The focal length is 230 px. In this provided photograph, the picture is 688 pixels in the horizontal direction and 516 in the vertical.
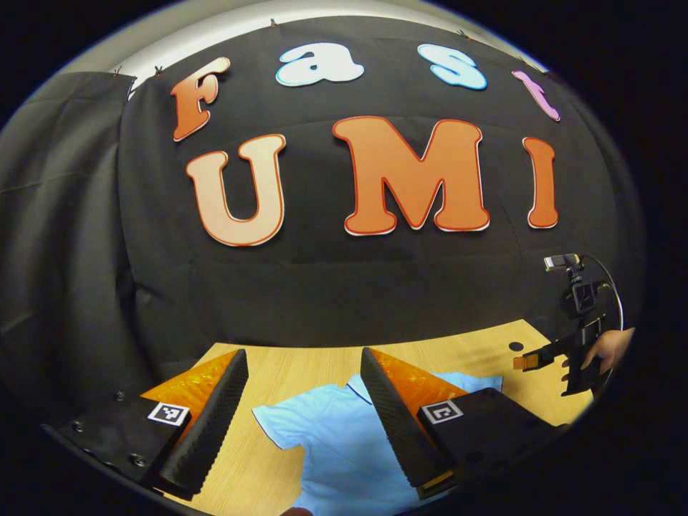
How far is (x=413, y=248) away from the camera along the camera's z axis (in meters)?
0.544

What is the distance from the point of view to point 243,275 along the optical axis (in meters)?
0.584

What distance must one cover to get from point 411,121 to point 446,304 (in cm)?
54.1

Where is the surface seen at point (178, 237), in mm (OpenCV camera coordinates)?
(-483, -73, 545)

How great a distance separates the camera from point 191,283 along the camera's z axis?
579mm

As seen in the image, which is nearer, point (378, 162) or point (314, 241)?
point (378, 162)

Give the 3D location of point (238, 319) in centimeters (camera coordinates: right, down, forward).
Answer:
(-31.7, 21.5, 62.2)

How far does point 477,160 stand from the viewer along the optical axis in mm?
455

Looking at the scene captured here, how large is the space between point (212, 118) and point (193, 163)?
0.167 m

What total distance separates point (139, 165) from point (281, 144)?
49.1cm

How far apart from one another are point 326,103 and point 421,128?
241mm

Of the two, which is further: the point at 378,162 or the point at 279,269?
the point at 279,269

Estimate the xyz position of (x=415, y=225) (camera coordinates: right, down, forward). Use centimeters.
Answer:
(17.1, -8.7, 52.1)

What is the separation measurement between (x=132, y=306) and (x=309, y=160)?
0.734 metres

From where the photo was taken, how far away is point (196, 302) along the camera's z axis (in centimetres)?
59.5

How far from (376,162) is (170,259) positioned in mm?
656

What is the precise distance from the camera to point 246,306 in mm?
611

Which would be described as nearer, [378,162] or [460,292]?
[378,162]

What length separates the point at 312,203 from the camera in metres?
0.527

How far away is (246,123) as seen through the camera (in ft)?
1.548

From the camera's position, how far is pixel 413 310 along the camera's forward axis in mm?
603
